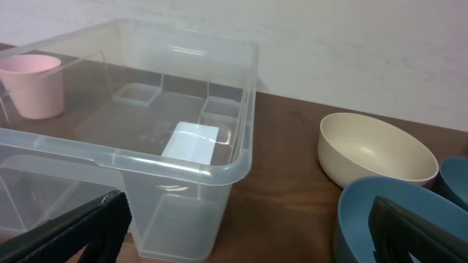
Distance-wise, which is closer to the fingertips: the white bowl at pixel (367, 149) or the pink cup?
the pink cup
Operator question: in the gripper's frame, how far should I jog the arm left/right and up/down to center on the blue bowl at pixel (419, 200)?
right by 20.2 cm and down by 13.2 cm
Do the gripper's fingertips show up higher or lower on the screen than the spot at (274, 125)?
lower
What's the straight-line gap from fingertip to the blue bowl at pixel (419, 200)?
28.7 cm
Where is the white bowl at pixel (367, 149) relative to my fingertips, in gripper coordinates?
right by 21.7 cm, down by 16.0 cm and forward by 31.9 cm
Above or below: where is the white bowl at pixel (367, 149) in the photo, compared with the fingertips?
above
